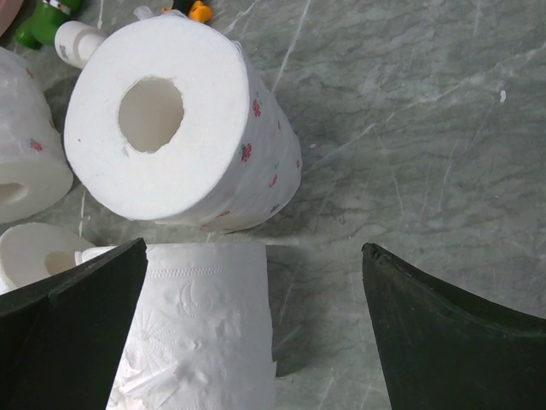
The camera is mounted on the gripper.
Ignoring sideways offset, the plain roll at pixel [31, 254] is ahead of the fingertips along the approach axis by 0.055 metres.
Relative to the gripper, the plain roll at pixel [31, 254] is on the left.
